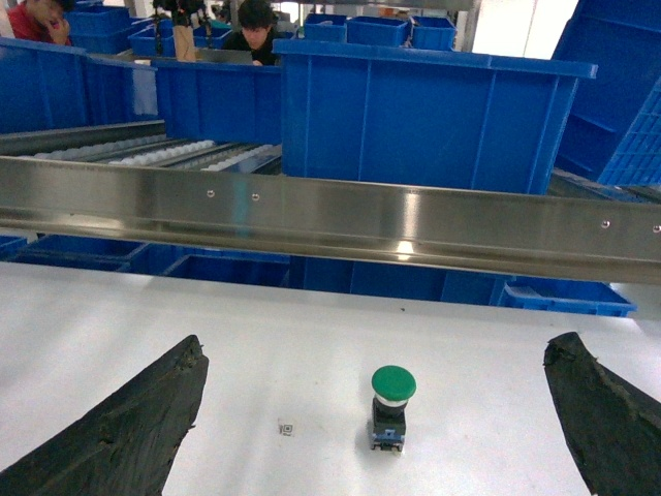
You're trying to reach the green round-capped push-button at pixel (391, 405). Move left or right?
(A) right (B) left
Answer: A
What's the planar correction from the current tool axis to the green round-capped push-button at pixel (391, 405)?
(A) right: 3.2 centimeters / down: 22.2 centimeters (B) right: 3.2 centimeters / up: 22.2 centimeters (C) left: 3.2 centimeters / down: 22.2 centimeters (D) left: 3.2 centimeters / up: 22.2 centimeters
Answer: A
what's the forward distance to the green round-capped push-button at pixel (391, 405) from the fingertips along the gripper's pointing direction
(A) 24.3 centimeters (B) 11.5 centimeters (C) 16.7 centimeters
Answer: C
